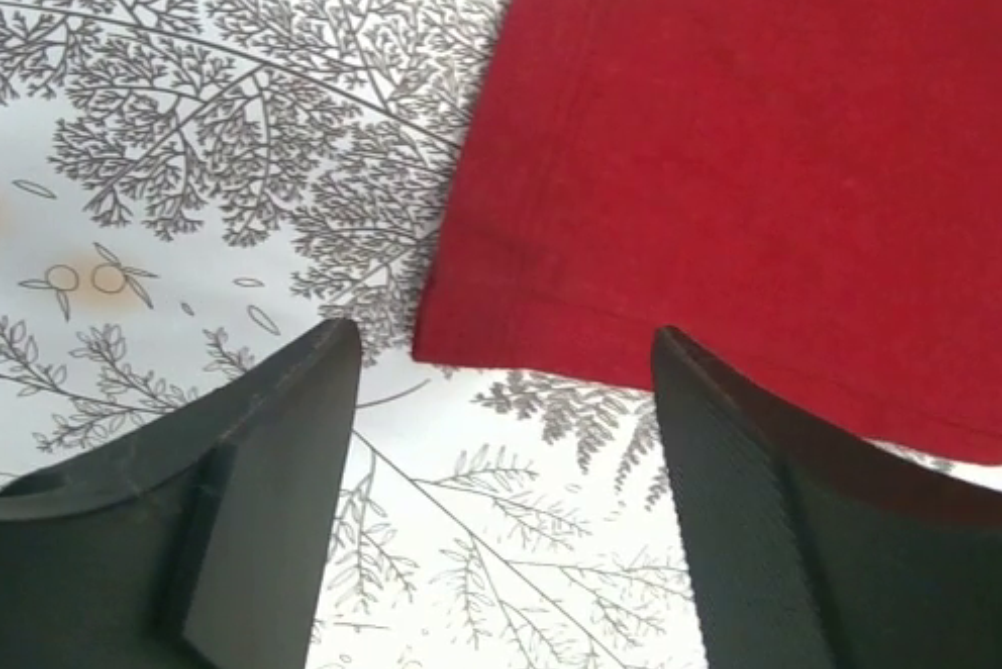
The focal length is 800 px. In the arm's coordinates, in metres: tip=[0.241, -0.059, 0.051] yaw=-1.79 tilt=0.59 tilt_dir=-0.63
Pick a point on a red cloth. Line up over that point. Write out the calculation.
Red cloth: pixel (825, 108)
Where the gripper would land: (459, 273)
Offset right in the picture ≈ 0.089 m
Offset up in the picture ≈ 0.035 m
Picture right, in the arm's axes = (cos(yaw), sin(yaw)) = (cos(-1.79), sin(-1.79)) = (-0.217, -0.976)
Picture up, in the arm's axes = (-sin(yaw), cos(yaw)) = (0.976, -0.217)
Move = offset right × picture right + offset up × picture up = 0.089 × (-0.217, -0.976) + 0.035 × (0.976, -0.217) = (0.015, -0.094) m
New position = tip + move = (0.241, -0.059) + (0.015, -0.094) = (0.256, -0.153) m
Distance to move = √(0.015² + (-0.094)²) = 0.095 m
Already lined up (within 0.02 m)? 0.095 ≥ 0.02, so no
